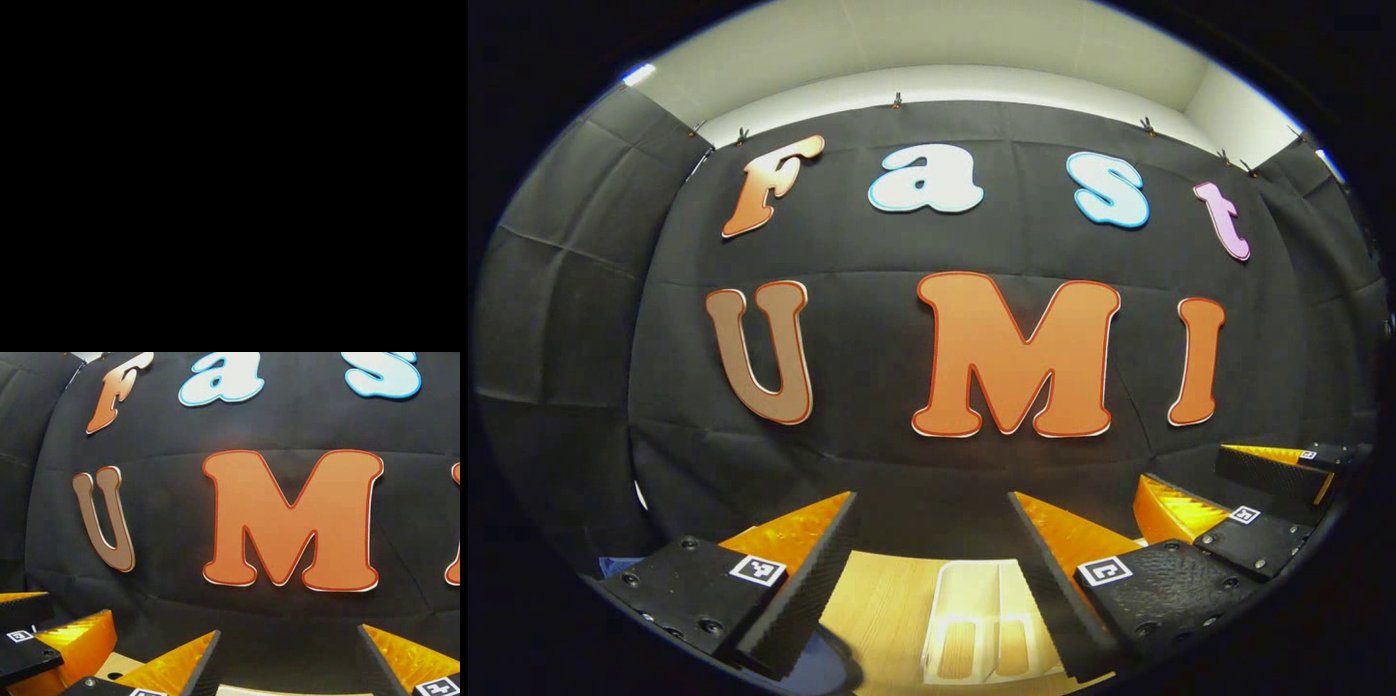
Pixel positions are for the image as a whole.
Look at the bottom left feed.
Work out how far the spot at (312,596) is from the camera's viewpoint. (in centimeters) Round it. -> Approximately 44 centimeters.
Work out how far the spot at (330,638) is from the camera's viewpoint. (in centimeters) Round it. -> Approximately 44 centimeters.
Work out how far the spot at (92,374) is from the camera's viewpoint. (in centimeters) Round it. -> Approximately 67 centimeters.
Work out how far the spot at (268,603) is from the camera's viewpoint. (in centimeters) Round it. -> Approximately 48 centimeters.
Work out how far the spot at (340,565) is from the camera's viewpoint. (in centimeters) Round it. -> Approximately 41 centimeters.
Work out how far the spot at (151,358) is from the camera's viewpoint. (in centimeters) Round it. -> Approximately 57 centimeters.
